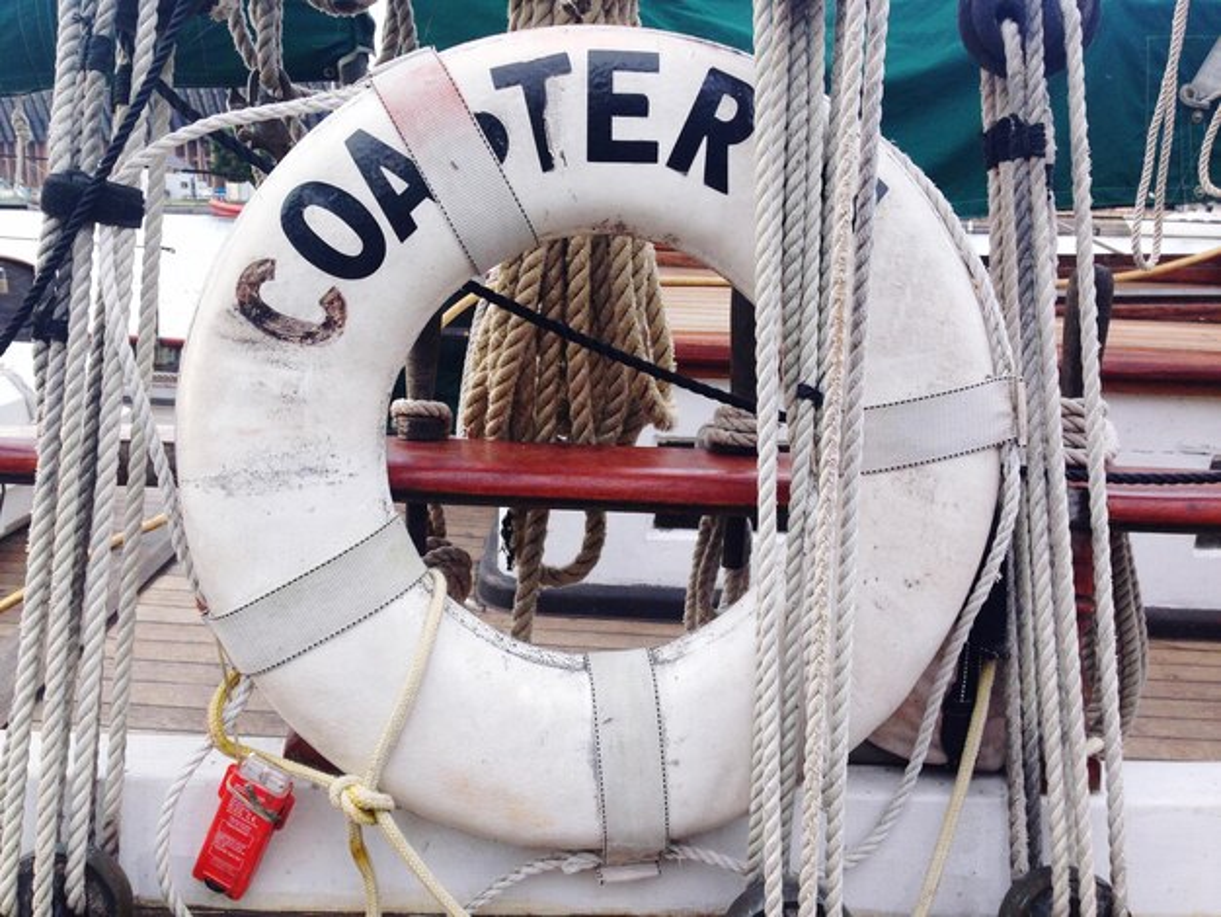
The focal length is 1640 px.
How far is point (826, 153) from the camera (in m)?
1.413
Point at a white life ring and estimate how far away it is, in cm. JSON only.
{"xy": [354, 350], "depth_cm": 149.2}
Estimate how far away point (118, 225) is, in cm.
149.9
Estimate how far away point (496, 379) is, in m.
1.770
